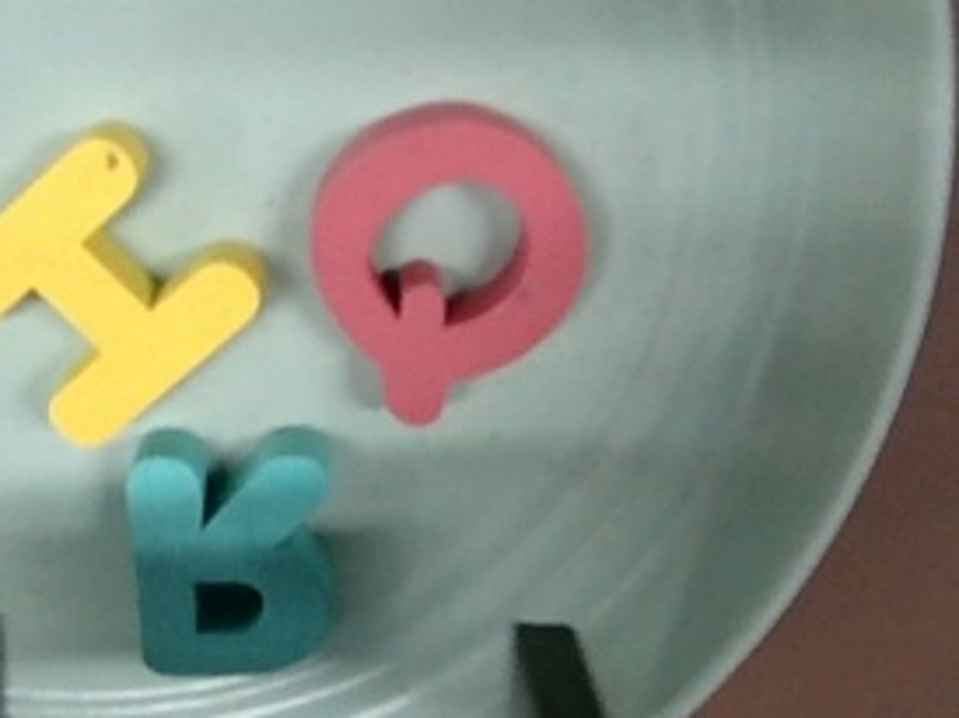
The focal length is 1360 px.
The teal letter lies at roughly 17 cm from the camera.
